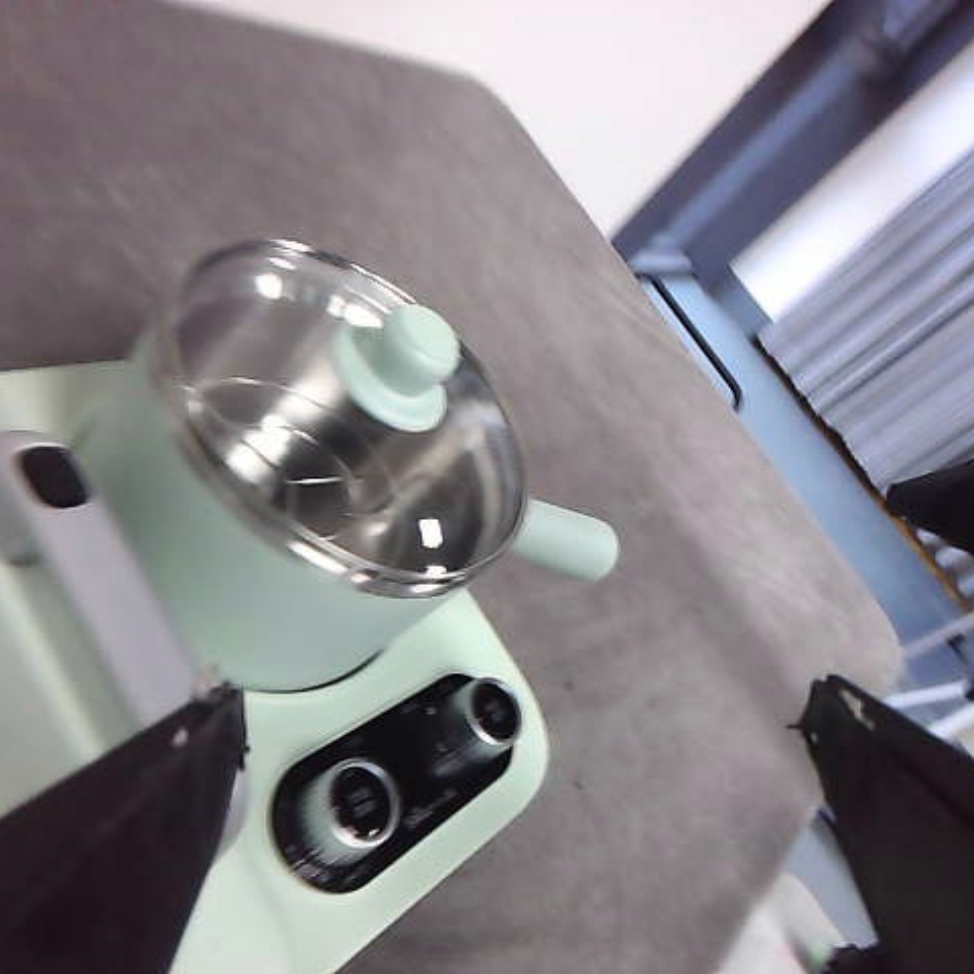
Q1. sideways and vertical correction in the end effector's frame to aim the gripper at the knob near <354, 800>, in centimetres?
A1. The gripper should go 6.4 centimetres to the left and 15.1 centimetres down.

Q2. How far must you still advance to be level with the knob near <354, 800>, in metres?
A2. About 0.167 metres along the axis.

